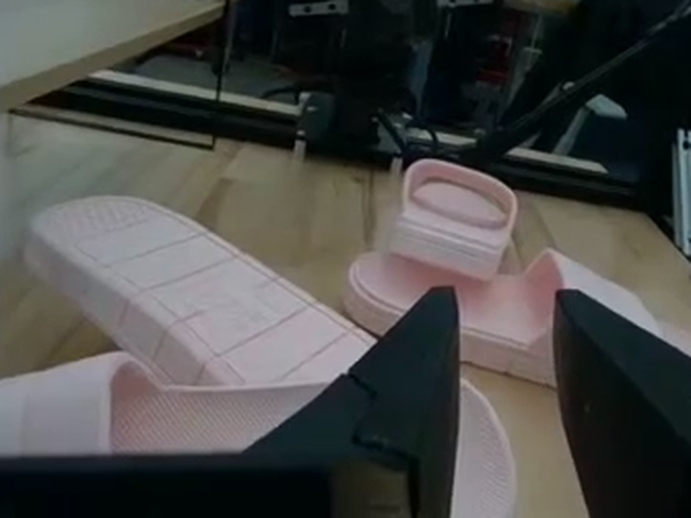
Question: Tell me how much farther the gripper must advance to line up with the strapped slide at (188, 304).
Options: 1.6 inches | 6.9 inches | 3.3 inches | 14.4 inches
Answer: 6.9 inches

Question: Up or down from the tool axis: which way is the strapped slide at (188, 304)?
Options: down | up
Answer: down

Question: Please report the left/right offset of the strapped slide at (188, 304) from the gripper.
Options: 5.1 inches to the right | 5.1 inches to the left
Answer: 5.1 inches to the left

